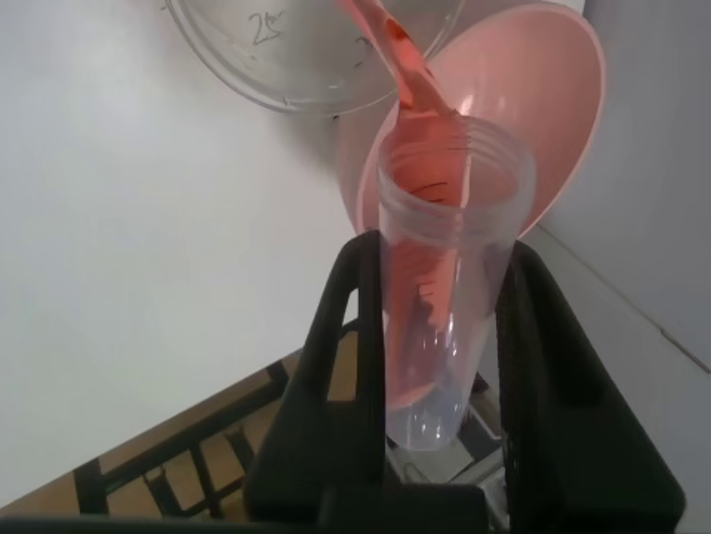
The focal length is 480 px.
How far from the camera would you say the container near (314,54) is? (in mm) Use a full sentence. Seen from the camera, the container near (314,54) lies at a depth of 232 mm.
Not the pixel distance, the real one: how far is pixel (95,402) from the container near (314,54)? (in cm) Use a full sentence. Measured in 3D, the distance from pixel (95,402) to the container near (314,54) is 25.0 cm.
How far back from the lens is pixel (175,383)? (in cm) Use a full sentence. Pixel (175,383) sits 34.0 cm from the camera.
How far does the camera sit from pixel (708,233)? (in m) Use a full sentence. In this image, the depth of pixel (708,233) is roughly 0.290 m.
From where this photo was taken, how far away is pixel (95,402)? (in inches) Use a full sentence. The range from the camera to pixel (95,402) is 12.4 in.
